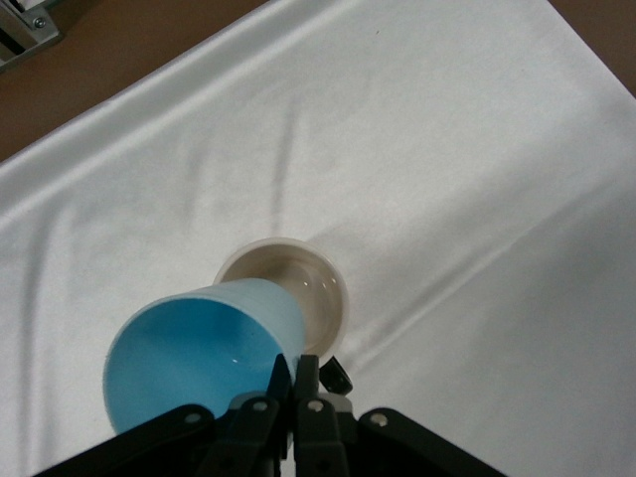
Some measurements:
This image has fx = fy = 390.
What is the depth value of the cup at pixel (x=189, y=352)? Roughly is fine. Write numbers in words.
Twenty centimetres.
Between the mug at pixel (x=310, y=283) and point (x=139, y=326), what's closest to the camera?
Point (x=139, y=326).
How far would I have to move to get from the cup at pixel (x=189, y=352) to the mug at pixel (x=310, y=283) in a straight line? Roughly is fine. Write numbers in words.
Sixteen centimetres.
From where this photo was taken, how far away is the cloth at pixel (x=446, y=149)? Roughly is fine. Write numbers in words.
Thirty-seven centimetres.
What distance separates point (x=85, y=244) from the camera? Roughly is fine. Write numbers in words.
Thirty-five centimetres.
Of the two, point (x=250, y=233) and point (x=250, y=363), which one is farther back?
Point (x=250, y=233).
What's farther from the viewpoint: point (x=137, y=389) or point (x=473, y=334)?
Point (x=473, y=334).
